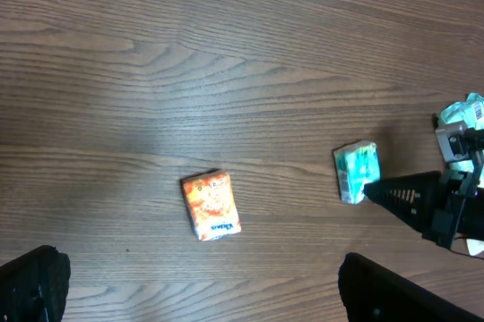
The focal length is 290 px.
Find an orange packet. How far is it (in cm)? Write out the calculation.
Pixel: (207, 188)
Edge pixels: (204, 175), (219, 237)
Size in the image = √((219 − 204)² + (237 − 175)²) = 64 px
Physical size ≈ 7.7 cm
Depth = focal length × physical size ÷ size in the image = 290 × 7.7 ÷ 64 = 34.9 cm
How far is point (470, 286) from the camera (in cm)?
50.5
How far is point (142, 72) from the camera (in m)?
0.318
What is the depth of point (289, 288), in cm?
41.1
